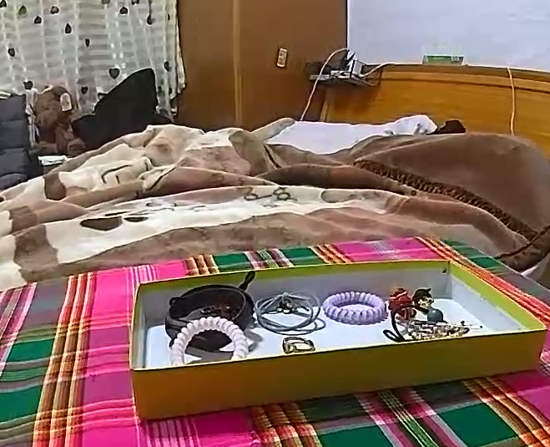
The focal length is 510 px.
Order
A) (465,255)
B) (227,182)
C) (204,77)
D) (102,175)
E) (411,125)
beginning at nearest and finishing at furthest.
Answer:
(465,255) → (227,182) → (102,175) → (411,125) → (204,77)

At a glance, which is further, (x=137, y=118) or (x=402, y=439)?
(x=137, y=118)

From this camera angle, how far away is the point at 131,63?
2708 mm

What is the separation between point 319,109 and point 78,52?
1.327m

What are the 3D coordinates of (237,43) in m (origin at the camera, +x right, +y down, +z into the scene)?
(-0.160, -0.799, 2.153)

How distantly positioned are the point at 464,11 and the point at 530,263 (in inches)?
49.17

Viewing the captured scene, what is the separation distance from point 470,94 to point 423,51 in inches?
14.71

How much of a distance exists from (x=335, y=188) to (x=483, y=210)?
416 mm

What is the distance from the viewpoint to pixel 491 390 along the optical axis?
30.4 centimetres

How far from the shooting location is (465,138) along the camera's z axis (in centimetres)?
111.4

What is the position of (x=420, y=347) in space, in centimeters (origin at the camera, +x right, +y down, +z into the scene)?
(9.0, 7.4, 30.0)

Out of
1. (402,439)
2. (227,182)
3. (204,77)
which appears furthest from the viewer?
(204,77)

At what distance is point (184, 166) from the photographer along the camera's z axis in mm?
1405

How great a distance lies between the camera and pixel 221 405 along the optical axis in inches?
11.10

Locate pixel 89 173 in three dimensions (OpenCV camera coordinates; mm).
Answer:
(-523, -169, 1417)

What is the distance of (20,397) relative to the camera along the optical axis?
30.1cm

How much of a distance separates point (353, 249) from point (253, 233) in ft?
0.989

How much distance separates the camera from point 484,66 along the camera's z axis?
5.443ft

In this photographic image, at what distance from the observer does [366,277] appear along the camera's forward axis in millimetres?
448

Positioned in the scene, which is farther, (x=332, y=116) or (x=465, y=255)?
(x=332, y=116)

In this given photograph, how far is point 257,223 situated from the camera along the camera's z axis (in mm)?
917

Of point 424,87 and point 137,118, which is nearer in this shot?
point 424,87

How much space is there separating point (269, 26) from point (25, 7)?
1.320 meters
